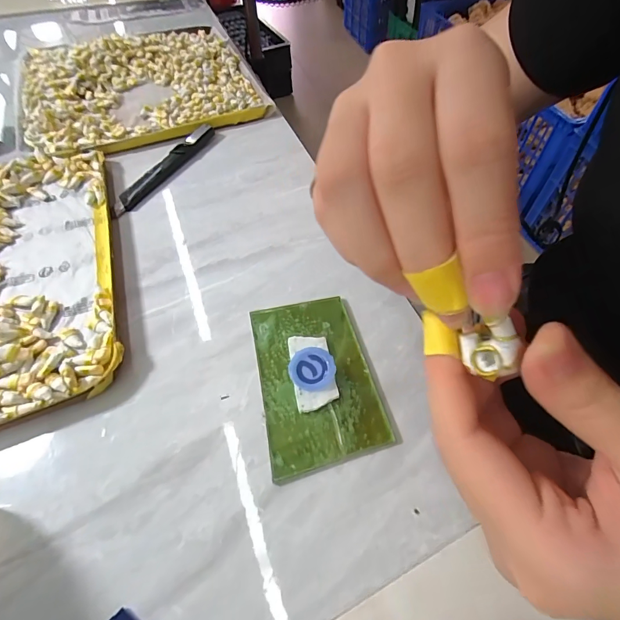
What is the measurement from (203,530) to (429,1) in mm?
1918

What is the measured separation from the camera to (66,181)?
1.073 feet

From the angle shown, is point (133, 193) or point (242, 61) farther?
point (242, 61)

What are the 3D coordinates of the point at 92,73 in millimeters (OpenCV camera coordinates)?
(-241, -267, 406)

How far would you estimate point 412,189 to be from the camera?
0.088m

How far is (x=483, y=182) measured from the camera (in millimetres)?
82

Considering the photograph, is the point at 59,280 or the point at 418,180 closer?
the point at 418,180

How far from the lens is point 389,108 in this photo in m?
0.093

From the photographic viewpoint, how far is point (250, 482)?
20.7 centimetres

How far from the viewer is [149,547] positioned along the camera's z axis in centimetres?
19.7

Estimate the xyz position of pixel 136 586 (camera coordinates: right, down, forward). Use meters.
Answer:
(-0.077, 0.124, 0.189)

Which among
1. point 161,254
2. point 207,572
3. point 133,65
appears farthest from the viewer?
point 133,65

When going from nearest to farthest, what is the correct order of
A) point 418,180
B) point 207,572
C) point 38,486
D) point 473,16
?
point 418,180, point 207,572, point 38,486, point 473,16

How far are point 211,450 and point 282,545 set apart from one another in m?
0.061

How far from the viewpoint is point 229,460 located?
21.4cm

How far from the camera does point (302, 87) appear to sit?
5.419 feet

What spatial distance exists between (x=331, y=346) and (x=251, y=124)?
275mm

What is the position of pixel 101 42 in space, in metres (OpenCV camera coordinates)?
(-0.239, -0.311, 0.415)

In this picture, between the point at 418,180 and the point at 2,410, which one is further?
the point at 2,410

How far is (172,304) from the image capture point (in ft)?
0.878

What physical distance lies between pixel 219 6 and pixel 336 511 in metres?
2.105

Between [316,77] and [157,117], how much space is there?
1582 millimetres
